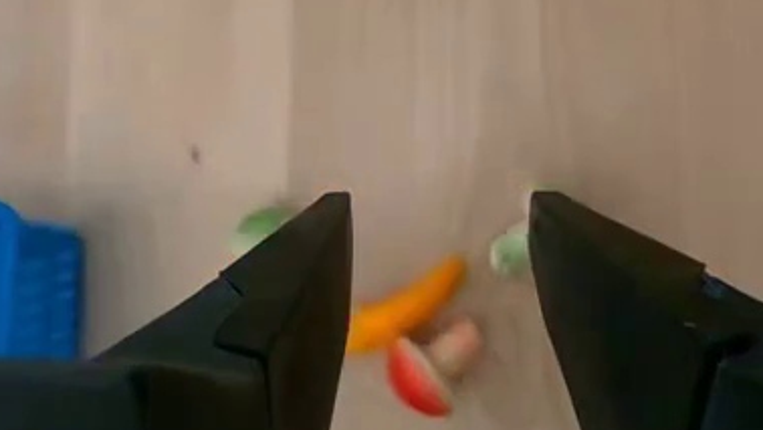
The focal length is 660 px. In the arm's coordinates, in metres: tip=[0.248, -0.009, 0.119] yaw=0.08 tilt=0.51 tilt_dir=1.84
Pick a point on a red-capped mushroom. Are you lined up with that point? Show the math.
Red-capped mushroom: at (420, 370)
Spot straight below the gripper: (450, 225)
Error right in the picture ≈ -0.011 m
Error up in the picture ≈ -0.046 m
Picture right, in the arm's axes = (cos(yaw), sin(yaw)) = (cos(0.08), sin(0.08)) = (0.997, 0.080)
Picture up, in the arm's axes = (-sin(yaw), cos(yaw)) = (-0.080, 0.997)
Move = error right × picture right + error up × picture up = -0.011 × (0.997, 0.080) + (-0.046) × (-0.080, 0.997) = (-0.007, -0.047) m
Target = tip + move = (0.248, -0.009) + (-0.007, -0.047) = (0.241, -0.056) m
Distance to move = √((-0.007)² + (-0.047)²) = 0.048 m
Lined up (within 0.02 m)? 0.048 ≥ 0.02, so no
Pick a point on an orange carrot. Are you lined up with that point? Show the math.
Orange carrot: at (408, 305)
Spot straight below the gripper: (450, 225)
Error right in the picture ≈ -0.015 m
Error up in the picture ≈ -0.026 m
Picture right, in the arm's axes = (cos(yaw), sin(yaw)) = (cos(0.08), sin(0.08)) = (0.997, 0.080)
Picture up, in the arm's axes = (-sin(yaw), cos(yaw)) = (-0.080, 0.997)
Move = error right × picture right + error up × picture up = -0.015 × (0.997, 0.080) + (-0.026) × (-0.080, 0.997) = (-0.013, -0.027) m
Target = tip + move = (0.248, -0.009) + (-0.013, -0.027) = (0.235, -0.036) m
Distance to move = √((-0.013)² + (-0.027)²) = 0.030 m
Lined up (within 0.02 m)? 0.030 ≥ 0.02, so no
